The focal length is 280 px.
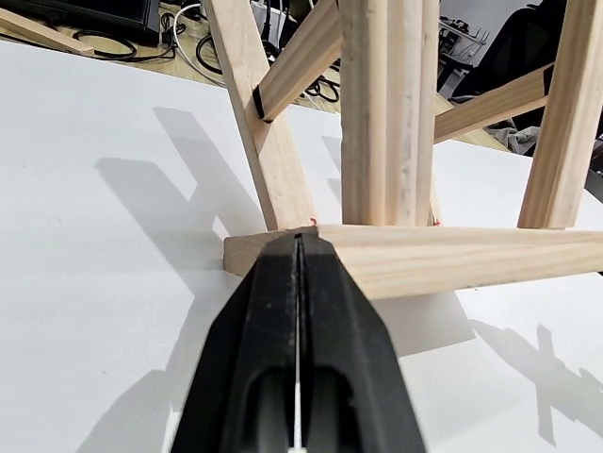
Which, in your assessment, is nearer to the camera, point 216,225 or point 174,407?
point 174,407

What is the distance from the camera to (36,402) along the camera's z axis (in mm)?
128

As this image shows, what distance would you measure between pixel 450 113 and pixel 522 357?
0.768 feet

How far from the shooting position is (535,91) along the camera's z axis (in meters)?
0.190

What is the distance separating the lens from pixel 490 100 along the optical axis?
0.724ft

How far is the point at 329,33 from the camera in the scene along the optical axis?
5.33 inches

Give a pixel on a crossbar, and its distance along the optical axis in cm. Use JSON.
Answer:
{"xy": [297, 56], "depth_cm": 14.9}

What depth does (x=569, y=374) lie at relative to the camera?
0.906 feet

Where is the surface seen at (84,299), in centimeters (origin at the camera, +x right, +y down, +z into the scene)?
(-12.2, 3.8, 16.3)

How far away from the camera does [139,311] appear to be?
0.170 m

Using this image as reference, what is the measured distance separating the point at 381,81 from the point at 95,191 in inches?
8.28

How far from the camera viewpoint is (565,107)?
15.7 centimetres

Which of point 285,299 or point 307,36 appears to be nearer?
point 285,299

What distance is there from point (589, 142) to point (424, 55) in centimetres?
12.6

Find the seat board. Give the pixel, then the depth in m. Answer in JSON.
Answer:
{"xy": [451, 260], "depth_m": 0.120}

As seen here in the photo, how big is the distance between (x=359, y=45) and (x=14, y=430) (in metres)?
0.213

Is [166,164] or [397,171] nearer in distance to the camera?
[397,171]

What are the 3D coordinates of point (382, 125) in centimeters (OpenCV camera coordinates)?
(3.2, -4.2, 11.0)

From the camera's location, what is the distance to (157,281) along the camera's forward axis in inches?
7.31
